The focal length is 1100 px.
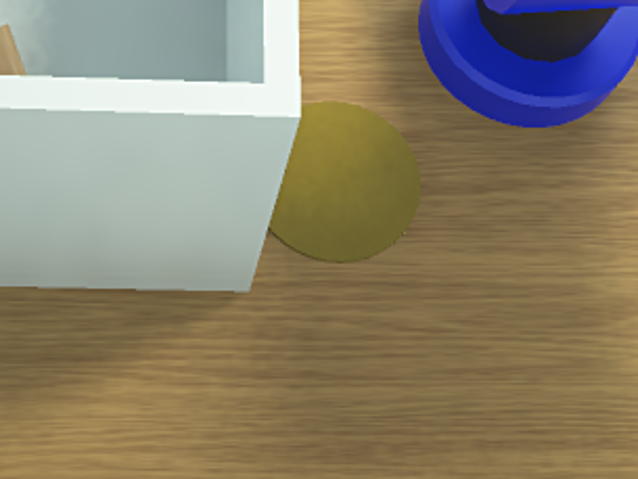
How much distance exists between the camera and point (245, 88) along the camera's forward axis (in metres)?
0.381

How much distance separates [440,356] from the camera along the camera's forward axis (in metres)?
0.590

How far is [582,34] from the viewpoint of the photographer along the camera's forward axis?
1.942 ft

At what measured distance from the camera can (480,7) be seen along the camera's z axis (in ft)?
2.023

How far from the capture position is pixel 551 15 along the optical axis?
57.1 cm

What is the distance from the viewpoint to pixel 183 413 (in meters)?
0.562
